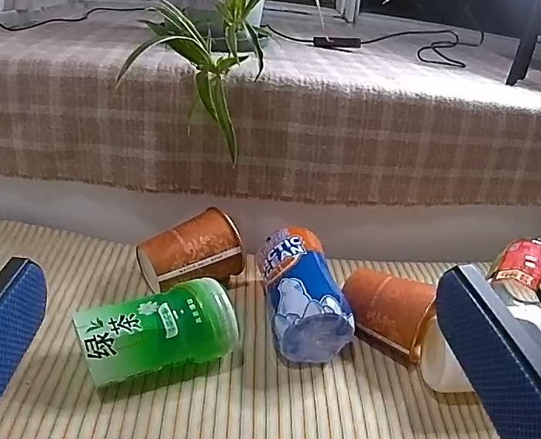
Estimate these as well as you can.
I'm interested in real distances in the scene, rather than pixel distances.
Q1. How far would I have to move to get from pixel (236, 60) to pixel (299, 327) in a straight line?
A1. 0.229 m.

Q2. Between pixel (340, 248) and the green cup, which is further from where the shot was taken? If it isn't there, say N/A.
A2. Pixel (340, 248).

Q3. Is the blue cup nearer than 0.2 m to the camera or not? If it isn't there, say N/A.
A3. No.

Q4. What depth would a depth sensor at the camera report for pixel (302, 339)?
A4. 0.363 m.

